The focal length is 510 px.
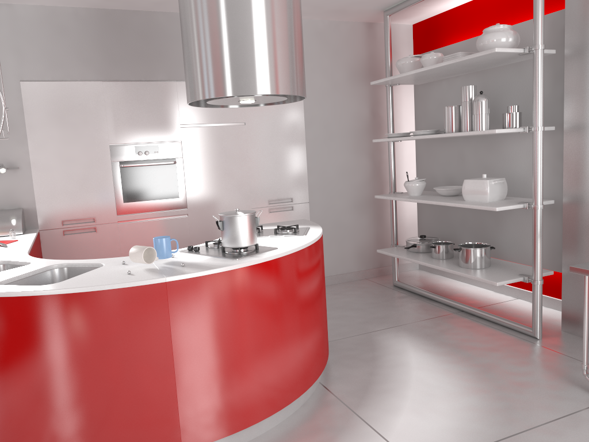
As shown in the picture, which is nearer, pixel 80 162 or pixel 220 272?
pixel 220 272

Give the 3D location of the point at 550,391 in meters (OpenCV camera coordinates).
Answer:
(1.39, 0.92, 2.77)

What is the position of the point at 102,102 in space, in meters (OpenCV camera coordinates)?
(-1.58, -0.97, 4.18)

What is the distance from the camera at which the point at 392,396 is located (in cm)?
281

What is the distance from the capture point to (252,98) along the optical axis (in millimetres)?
2683

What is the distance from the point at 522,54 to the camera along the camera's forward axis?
3.35 meters

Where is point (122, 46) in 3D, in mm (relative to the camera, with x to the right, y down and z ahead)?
(-1414, -1438, 4201)

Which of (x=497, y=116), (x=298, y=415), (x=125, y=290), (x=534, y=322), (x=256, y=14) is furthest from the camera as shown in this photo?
(x=497, y=116)

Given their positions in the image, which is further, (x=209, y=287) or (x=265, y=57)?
(x=265, y=57)

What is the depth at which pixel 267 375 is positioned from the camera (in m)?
2.46

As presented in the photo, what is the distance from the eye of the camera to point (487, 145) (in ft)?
13.6

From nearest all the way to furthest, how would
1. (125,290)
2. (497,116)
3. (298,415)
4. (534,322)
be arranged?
(125,290) → (298,415) → (534,322) → (497,116)

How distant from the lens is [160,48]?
4.32m

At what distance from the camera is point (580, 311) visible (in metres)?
3.46

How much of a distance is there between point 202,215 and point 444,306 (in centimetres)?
226

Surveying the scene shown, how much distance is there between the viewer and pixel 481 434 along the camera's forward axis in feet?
7.87

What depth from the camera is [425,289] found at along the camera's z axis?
461 cm

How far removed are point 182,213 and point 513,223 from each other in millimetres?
2768

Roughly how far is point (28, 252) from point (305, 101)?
113 inches

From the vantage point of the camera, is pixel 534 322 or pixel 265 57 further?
pixel 534 322

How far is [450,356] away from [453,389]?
1.53ft

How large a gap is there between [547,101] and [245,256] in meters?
2.54

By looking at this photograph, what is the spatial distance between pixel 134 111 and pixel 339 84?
6.49ft
